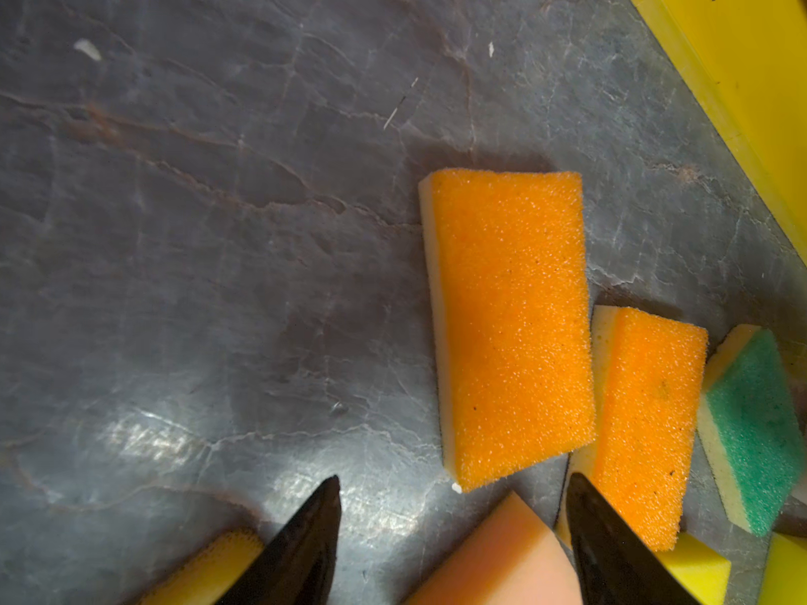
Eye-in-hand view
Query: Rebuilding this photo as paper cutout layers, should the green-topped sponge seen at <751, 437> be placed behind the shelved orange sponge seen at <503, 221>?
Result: yes
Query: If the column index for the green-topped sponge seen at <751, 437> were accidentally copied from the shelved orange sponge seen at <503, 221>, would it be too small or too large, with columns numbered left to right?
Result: too small
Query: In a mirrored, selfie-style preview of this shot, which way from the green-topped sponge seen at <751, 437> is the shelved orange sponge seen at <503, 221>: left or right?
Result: right
